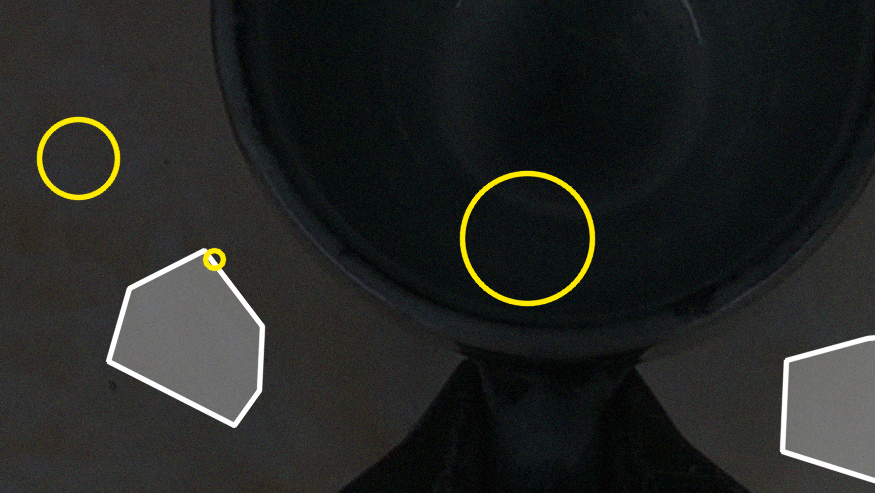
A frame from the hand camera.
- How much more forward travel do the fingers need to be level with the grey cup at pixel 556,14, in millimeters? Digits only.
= 34
